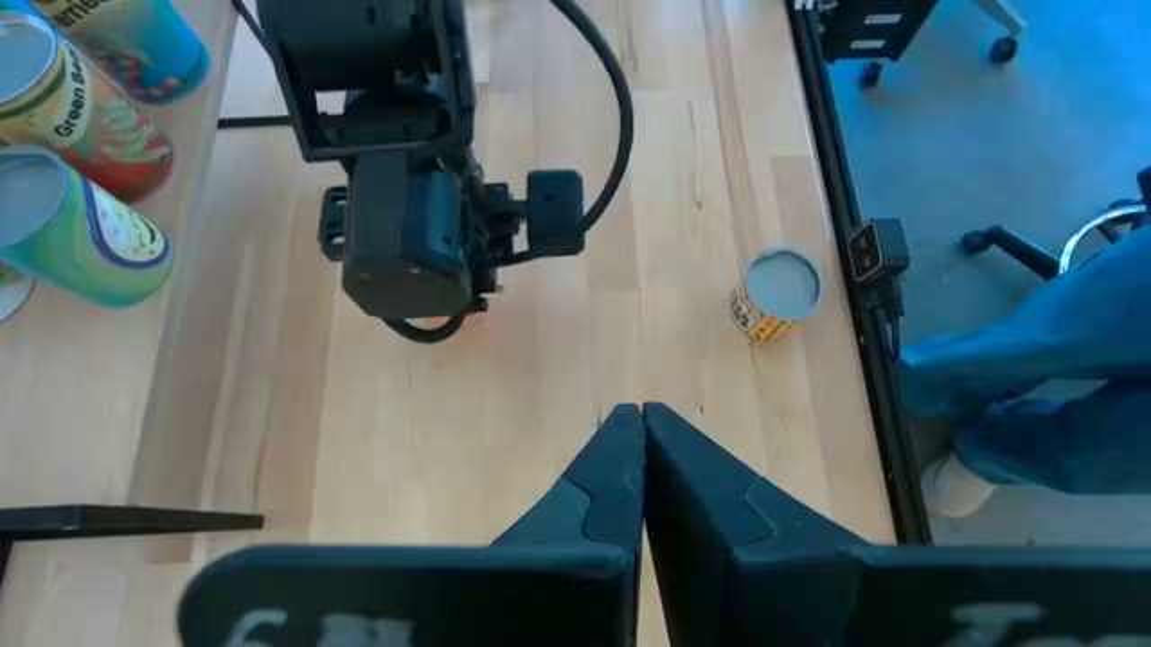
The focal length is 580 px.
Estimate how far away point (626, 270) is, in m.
0.549
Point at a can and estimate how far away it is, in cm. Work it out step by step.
Location: (81, 243)
Edges: (49, 282), (97, 187)
Apparent size = √((97 − 49)² + (282 − 187)²) = 106 px
True size ≈ 6.0 cm
Depth = focal length × true size ÷ apparent size = 580 × 6.0 ÷ 106 = 32.8 cm
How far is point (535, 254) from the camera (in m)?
0.397
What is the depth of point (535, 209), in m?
0.401
